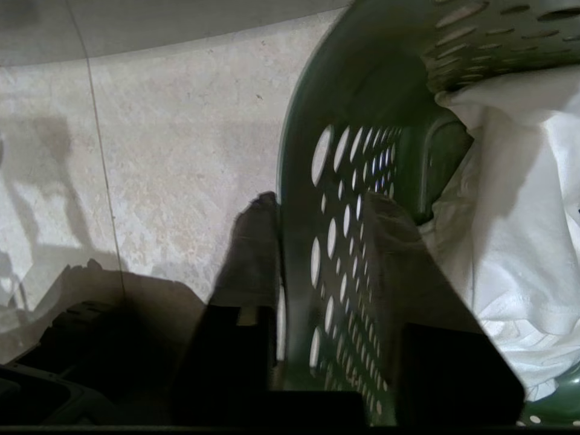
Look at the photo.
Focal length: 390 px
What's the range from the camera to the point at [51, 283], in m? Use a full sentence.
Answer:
Along the camera's viewing axis, the point at [51, 283] is 0.628 metres out.
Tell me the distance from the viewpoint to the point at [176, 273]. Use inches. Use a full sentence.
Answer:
The point at [176, 273] is at a depth of 21.4 inches.
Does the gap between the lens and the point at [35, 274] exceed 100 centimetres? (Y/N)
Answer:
N
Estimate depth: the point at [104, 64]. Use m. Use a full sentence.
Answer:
The estimated depth of the point at [104, 64] from the camera is 0.486 metres.
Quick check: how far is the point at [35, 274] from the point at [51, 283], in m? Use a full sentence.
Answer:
A straight line from the point at [35, 274] to the point at [51, 283] would be 0.034 metres long.
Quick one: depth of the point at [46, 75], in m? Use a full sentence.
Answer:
Seen from the camera, the point at [46, 75] lies at a depth of 0.515 metres.
